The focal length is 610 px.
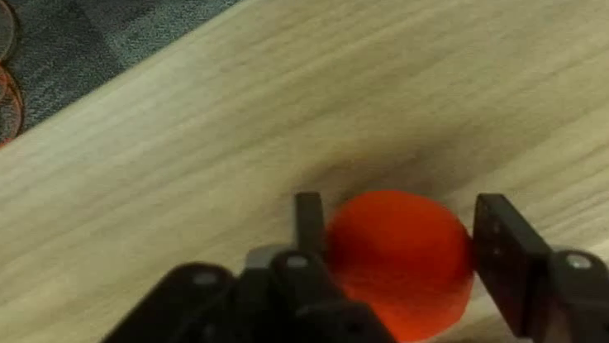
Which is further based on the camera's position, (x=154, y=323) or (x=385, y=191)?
(x=385, y=191)

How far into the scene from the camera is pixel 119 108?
18.3 cm

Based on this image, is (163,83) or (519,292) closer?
(519,292)

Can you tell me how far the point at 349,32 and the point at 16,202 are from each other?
0.118 metres

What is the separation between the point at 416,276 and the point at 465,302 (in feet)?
0.067

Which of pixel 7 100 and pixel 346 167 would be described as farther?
pixel 7 100

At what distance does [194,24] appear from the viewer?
1.229m

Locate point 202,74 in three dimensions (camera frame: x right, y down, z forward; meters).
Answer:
(-0.031, -0.029, 0.180)

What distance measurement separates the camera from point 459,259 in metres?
0.168

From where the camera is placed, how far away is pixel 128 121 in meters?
0.184

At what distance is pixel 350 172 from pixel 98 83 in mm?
1185

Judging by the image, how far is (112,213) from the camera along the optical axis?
0.636 feet

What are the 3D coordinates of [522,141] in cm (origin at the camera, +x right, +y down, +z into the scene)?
(6.7, -0.9, 18.9)

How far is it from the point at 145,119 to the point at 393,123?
0.076 meters

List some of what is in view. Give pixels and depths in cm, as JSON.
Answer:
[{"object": "red ball", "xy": [404, 259], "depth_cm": 16.3}]

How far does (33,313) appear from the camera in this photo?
0.673ft

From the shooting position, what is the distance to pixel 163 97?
0.182m

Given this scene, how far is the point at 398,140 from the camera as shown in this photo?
188mm
